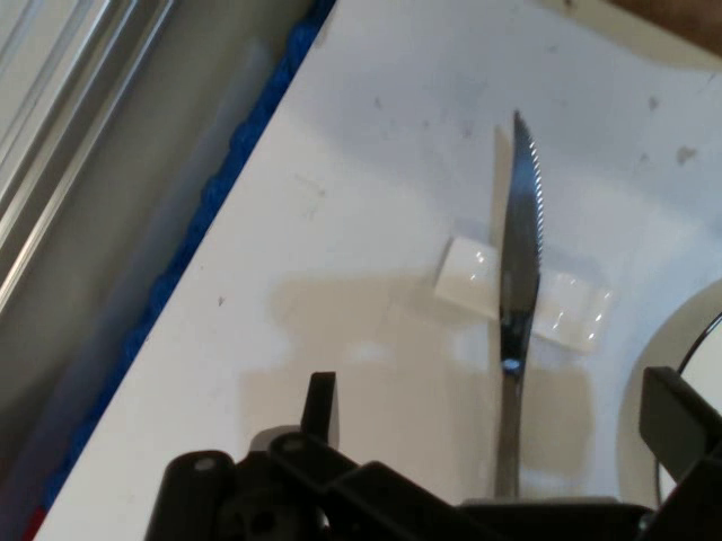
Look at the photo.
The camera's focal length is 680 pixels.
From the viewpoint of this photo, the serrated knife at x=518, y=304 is 309 mm away.
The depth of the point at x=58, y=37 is 414 mm.
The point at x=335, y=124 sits 354 mm from the camera.
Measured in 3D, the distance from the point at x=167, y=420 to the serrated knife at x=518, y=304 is 191 mm.
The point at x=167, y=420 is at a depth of 359 mm.
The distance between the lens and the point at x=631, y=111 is 318 mm.
